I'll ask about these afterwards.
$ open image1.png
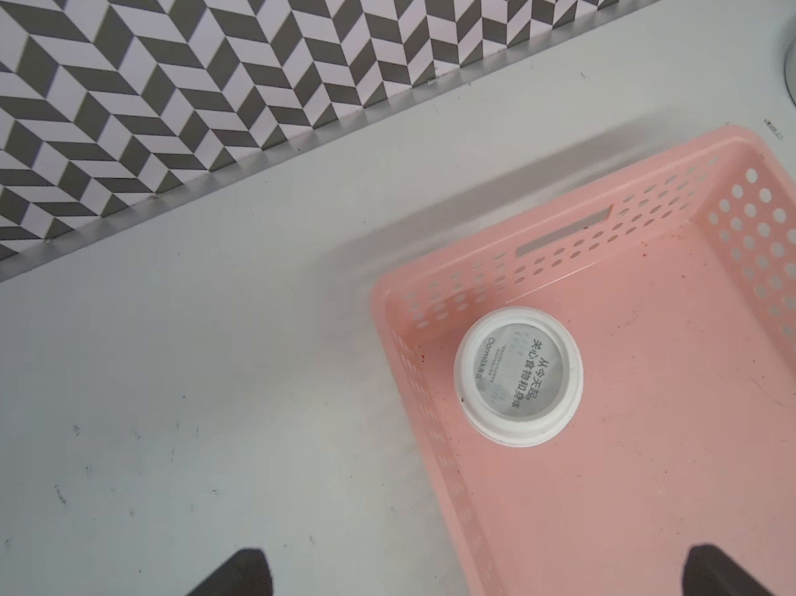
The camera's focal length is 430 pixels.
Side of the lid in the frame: right.
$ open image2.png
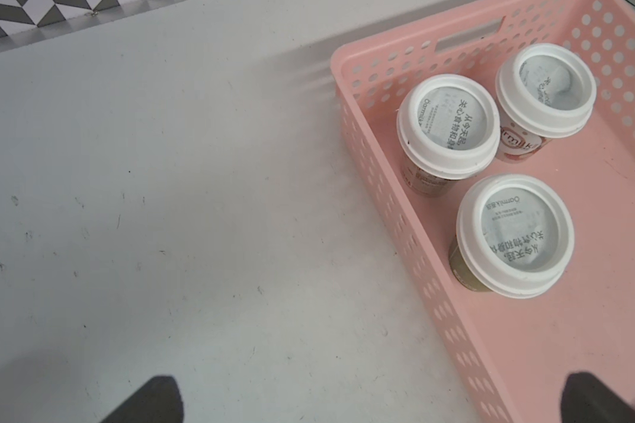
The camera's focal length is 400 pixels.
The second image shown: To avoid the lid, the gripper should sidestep left.
